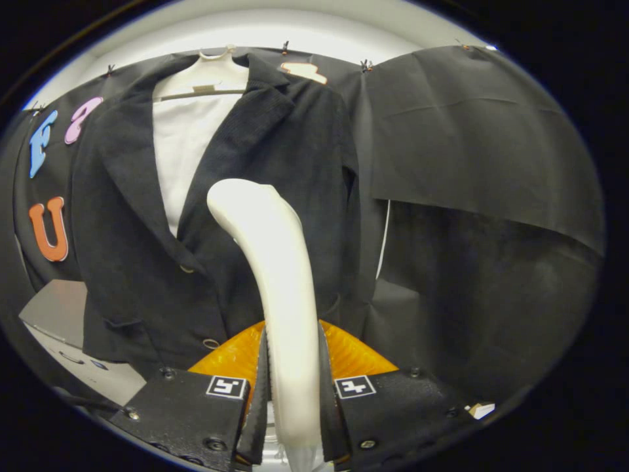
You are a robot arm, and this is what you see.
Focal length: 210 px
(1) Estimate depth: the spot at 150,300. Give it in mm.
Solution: 167
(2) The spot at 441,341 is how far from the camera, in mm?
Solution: 594
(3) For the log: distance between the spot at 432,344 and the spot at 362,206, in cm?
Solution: 71.1
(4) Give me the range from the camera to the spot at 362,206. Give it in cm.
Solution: 80.7
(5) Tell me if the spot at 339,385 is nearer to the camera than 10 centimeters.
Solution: yes
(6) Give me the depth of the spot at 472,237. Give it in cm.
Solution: 48.0
